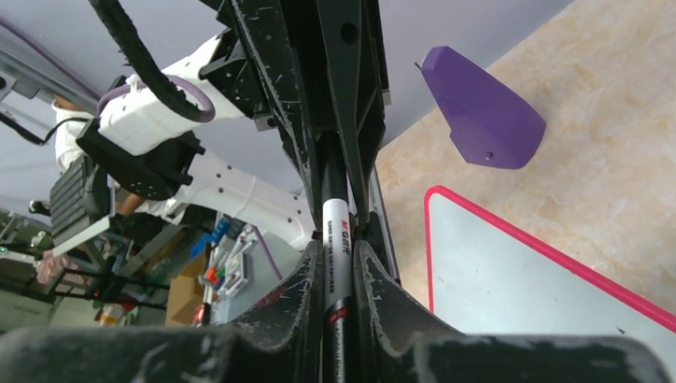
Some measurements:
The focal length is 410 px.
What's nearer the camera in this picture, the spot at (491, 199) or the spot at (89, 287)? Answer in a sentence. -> Out of the spot at (491, 199) and the spot at (89, 287), closest to the camera is the spot at (491, 199).
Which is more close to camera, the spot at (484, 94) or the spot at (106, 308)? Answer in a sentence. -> Of the spot at (484, 94) and the spot at (106, 308), the shallower in depth is the spot at (484, 94).
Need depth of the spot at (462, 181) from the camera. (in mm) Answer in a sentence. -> The spot at (462, 181) lies at roughly 633 millimeters from the camera.
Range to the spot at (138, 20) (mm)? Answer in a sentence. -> The spot at (138, 20) sits 665 millimeters from the camera.
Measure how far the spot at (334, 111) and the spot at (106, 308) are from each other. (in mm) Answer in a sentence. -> Between the spot at (334, 111) and the spot at (106, 308), the distance is 3366 millimeters.
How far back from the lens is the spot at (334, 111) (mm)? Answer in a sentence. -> The depth of the spot at (334, 111) is 177 millimeters.
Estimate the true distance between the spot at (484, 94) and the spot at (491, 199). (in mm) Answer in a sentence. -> Measured in 3D, the distance from the spot at (484, 94) to the spot at (491, 199) is 153 millimeters.
